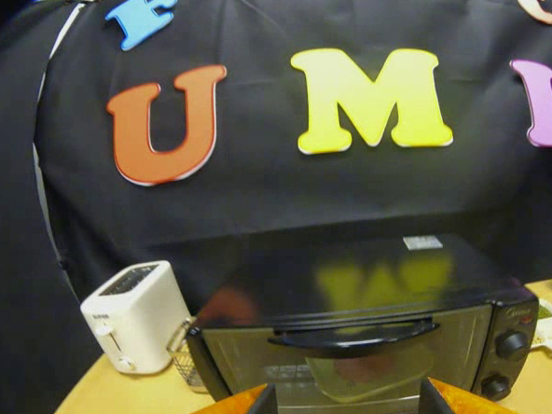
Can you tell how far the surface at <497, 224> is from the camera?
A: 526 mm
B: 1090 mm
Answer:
A: 526 mm
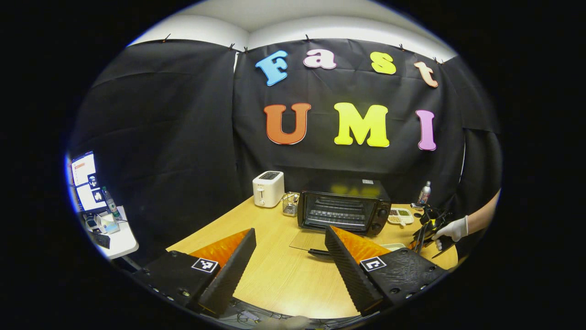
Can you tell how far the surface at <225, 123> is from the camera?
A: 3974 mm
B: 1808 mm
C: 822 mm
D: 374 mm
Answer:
C: 822 mm
